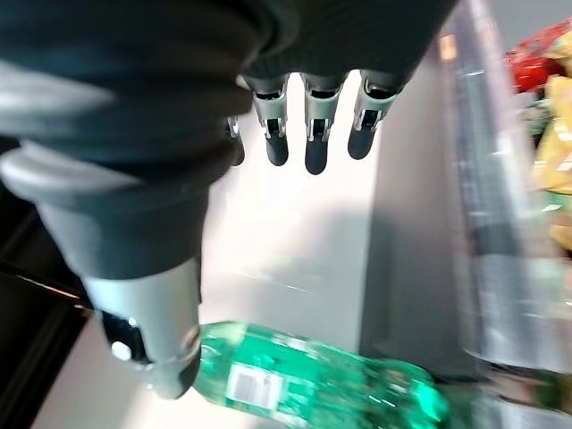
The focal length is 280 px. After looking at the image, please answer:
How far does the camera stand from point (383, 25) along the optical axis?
2.51 inches

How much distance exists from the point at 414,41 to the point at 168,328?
0.10 m

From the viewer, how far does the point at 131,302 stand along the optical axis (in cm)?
6.6

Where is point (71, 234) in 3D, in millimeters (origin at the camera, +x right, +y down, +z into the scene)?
(-40, 1, 56)

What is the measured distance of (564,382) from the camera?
141 mm

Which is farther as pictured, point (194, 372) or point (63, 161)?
point (194, 372)

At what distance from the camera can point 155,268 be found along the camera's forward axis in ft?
0.21

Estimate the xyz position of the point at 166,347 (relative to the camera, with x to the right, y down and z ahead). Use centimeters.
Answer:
(-2.8, 3.1, 7.5)

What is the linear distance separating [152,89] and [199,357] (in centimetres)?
7.5

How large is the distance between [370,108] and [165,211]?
0.392ft

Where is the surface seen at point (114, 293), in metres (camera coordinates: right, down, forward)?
(-0.036, 0.015, 0.064)

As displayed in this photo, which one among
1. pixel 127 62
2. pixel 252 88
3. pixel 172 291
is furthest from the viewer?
pixel 252 88

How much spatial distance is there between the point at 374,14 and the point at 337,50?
11 mm

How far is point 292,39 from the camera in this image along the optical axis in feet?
0.20

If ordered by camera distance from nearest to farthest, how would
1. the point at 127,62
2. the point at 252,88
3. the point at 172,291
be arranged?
the point at 127,62 < the point at 172,291 < the point at 252,88

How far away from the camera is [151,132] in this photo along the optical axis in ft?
0.16

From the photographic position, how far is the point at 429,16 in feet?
0.21

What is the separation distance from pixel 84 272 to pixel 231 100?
1.92 inches

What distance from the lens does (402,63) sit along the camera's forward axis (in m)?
0.08

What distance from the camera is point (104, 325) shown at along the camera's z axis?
7.2cm

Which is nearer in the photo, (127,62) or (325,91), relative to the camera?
(127,62)
